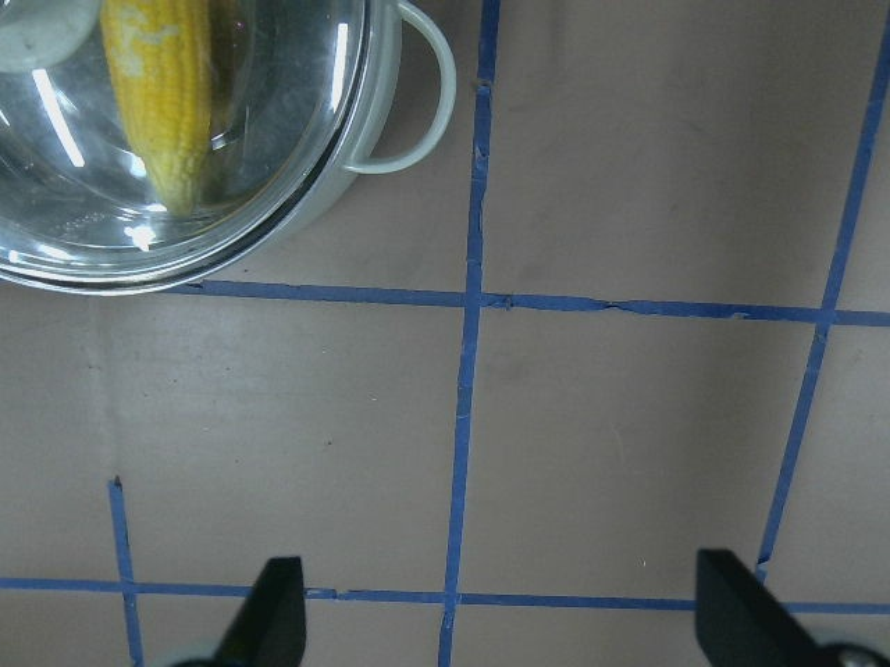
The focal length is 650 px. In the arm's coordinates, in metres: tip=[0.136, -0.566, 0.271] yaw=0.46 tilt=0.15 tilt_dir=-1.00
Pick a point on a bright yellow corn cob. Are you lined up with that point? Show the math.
Bright yellow corn cob: pixel (156, 40)
Where the gripper would land: (459, 316)
Offset right in the picture ≈ -0.135 m
Offset up in the picture ≈ 0.152 m
Picture right, in the arm's axes = (cos(yaw), sin(yaw)) = (cos(0.46), sin(0.46)) = (0.896, 0.444)
Picture up, in the arm's axes = (-sin(yaw), cos(yaw)) = (-0.444, 0.896)
Move = offset right × picture right + offset up × picture up = -0.135 × (0.896, 0.444) + 0.152 × (-0.444, 0.896) = (-0.188, 0.076) m
Target = tip + move = (0.136, -0.566) + (-0.188, 0.076) = (-0.052, -0.490) m
Distance to move = √((-0.188)² + 0.076²) = 0.203 m
Lined up (within 0.02 m)? 0.203 ≥ 0.02, so no
